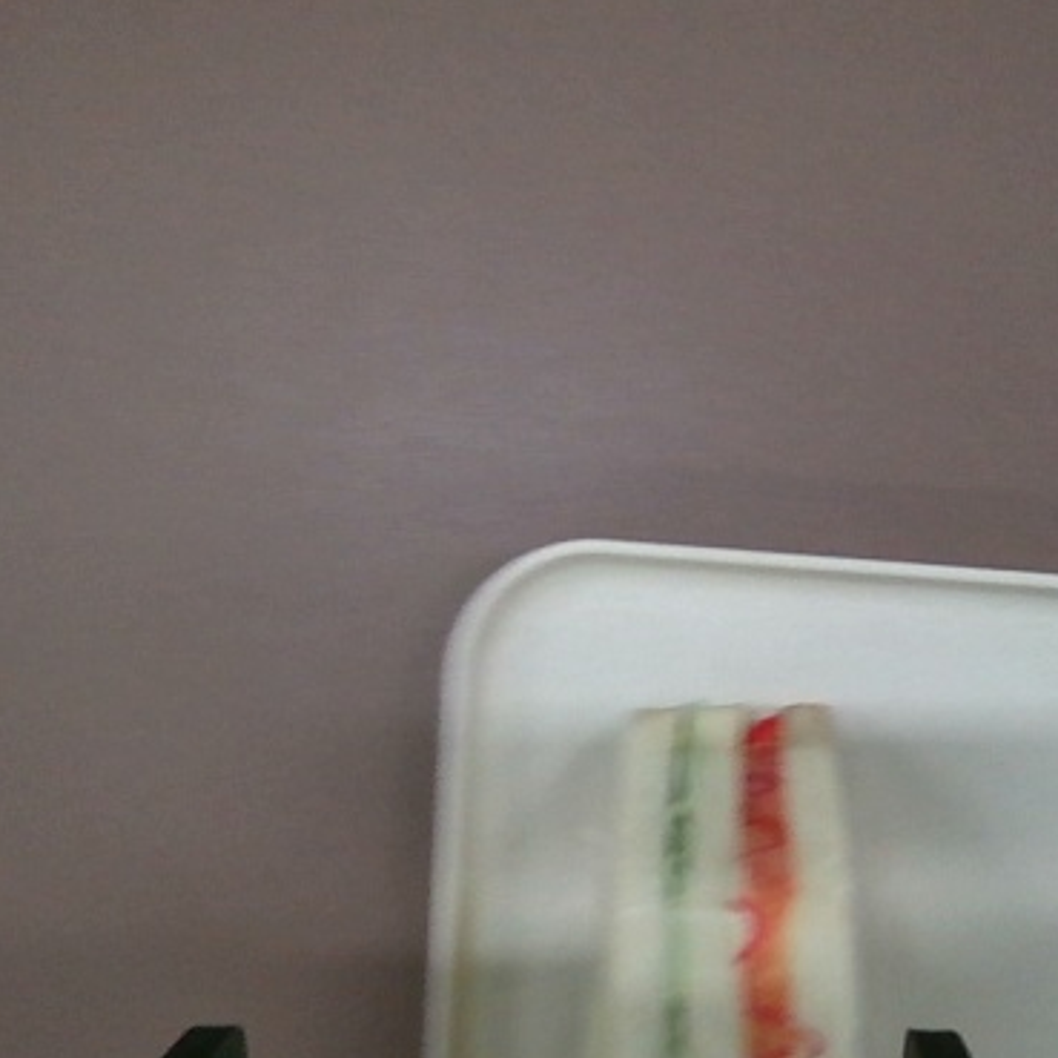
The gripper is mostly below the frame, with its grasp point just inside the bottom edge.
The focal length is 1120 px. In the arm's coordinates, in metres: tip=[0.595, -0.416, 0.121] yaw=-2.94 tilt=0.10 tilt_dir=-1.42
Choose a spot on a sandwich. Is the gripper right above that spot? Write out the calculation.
Sandwich: at (718, 1050)
Where the gripper would land: (603, 928)
Offset right in the picture ≈ 0.022 m
Offset up in the picture ≈ -0.018 m
Picture right, in the arm's axes = (cos(yaw), sin(yaw)) = (cos(-2.94), sin(-2.94)) = (-0.980, -0.200)
Picture up, in the arm's axes = (-sin(yaw), cos(yaw)) = (0.200, -0.980)
Move = offset right × picture right + offset up × picture up = 0.022 × (-0.980, -0.200) + (-0.018) × (0.200, -0.980) = (-0.025, 0.013) m
Target = tip + move = (0.595, -0.416) + (-0.025, 0.013) = (0.570, -0.403) m
Length of the move = √((-0.025)² + 0.013²) = 0.028 m
Lined up (within 0.02 m)? 0.028 ≥ 0.02, so no
